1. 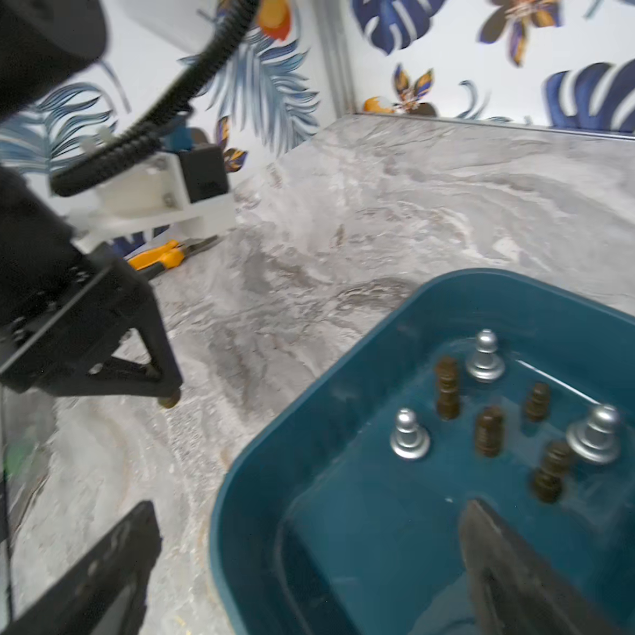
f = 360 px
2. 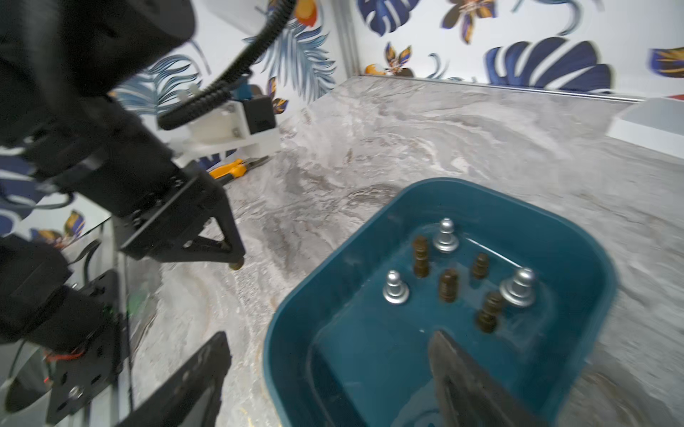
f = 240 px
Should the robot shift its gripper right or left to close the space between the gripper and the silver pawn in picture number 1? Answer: right
